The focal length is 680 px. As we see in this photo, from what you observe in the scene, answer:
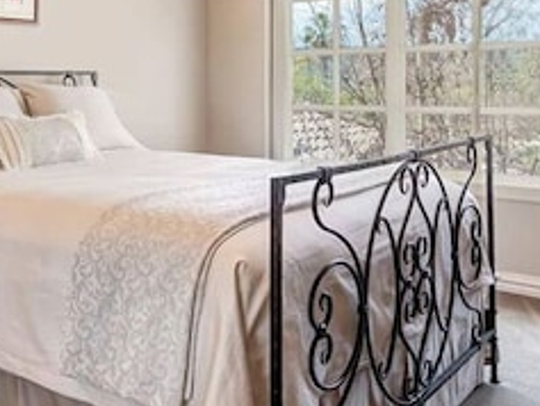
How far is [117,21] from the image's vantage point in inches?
158

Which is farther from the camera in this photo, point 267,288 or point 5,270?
point 5,270

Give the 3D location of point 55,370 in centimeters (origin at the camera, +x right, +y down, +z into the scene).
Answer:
(-56, 43, 179)

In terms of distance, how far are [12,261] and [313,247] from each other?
85 centimetres

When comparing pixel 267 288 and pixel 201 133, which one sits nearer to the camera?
pixel 267 288

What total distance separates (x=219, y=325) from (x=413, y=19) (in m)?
3.06

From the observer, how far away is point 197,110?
4753 mm

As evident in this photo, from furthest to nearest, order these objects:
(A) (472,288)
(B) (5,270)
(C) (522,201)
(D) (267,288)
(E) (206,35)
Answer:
1. (E) (206,35)
2. (C) (522,201)
3. (A) (472,288)
4. (B) (5,270)
5. (D) (267,288)

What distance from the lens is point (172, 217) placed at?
5.68 ft

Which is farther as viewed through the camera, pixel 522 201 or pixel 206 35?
pixel 206 35

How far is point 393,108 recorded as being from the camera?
4.20m

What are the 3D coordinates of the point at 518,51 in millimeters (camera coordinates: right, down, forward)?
(1309, -832, 3820)

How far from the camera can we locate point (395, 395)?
212 cm

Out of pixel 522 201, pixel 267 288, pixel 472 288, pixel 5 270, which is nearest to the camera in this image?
pixel 267 288

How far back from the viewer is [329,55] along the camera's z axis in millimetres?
4418

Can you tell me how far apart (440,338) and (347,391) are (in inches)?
27.2

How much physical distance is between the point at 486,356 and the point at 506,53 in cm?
177

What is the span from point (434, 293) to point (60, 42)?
8.08 ft

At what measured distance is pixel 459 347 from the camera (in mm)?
2603

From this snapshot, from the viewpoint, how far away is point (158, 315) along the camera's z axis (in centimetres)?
161

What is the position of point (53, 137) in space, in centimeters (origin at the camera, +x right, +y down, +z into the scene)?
(-91, -27, 276)

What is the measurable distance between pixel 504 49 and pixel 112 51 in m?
2.22

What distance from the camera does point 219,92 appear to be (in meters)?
4.78
